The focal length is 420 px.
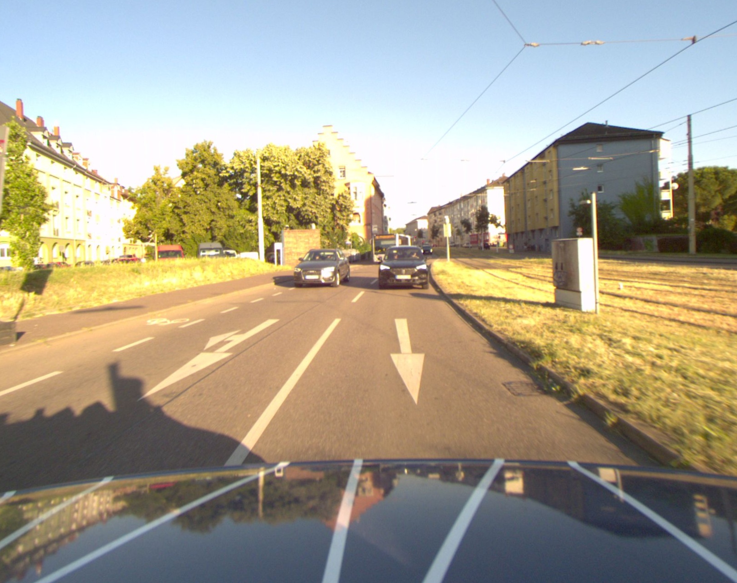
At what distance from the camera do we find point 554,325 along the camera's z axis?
817 cm

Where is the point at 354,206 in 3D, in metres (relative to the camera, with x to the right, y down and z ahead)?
(-2.07, -12.52, 60.14)

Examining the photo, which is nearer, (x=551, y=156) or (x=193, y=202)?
(x=193, y=202)

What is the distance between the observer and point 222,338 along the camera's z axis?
8.09m

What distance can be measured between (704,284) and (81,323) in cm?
2058

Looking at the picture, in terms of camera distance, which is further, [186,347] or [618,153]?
[618,153]

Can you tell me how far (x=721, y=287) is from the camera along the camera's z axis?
15582 millimetres

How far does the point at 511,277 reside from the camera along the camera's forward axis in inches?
849

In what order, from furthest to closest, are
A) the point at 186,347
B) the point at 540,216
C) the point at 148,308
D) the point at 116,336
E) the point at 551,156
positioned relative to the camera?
the point at 540,216
the point at 551,156
the point at 148,308
the point at 116,336
the point at 186,347

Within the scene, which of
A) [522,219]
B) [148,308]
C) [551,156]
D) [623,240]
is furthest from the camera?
[522,219]

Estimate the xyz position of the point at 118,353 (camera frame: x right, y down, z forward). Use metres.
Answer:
(-4.15, 1.01, 6.95)

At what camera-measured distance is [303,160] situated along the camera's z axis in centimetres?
4863

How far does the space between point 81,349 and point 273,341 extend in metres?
3.26

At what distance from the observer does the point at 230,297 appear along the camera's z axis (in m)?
14.0

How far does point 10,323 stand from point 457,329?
9.62 meters

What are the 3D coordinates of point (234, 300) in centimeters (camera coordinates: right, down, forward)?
(-442, 27, 1371)

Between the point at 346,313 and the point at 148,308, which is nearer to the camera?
the point at 346,313

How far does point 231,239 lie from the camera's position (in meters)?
48.8

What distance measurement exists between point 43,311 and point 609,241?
182 feet

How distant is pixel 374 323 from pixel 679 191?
211ft

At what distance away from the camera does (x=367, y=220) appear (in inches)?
2507

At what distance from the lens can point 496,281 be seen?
769 inches

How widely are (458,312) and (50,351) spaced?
8.42 metres
